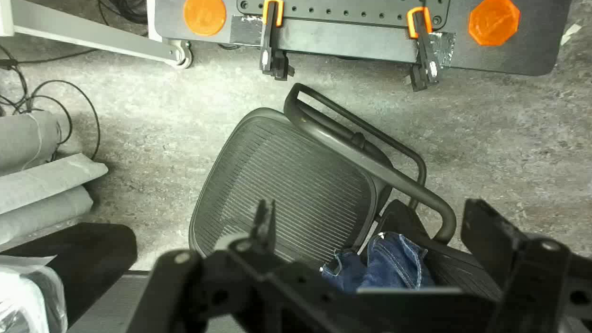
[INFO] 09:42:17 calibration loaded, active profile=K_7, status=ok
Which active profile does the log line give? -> The log line gives the active profile as K_7.
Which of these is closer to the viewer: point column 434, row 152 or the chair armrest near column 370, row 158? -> the chair armrest near column 370, row 158
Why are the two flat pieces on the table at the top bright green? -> They aren't green; the two flat pieces on the table are orange.
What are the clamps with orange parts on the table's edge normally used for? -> Clamps like those are normally used to hold something firmly in place against a surface.
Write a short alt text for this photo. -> A view from above of a dark chair with blue denim fabric on it, beside a table with clamps and two orange pieces on a grey floor.
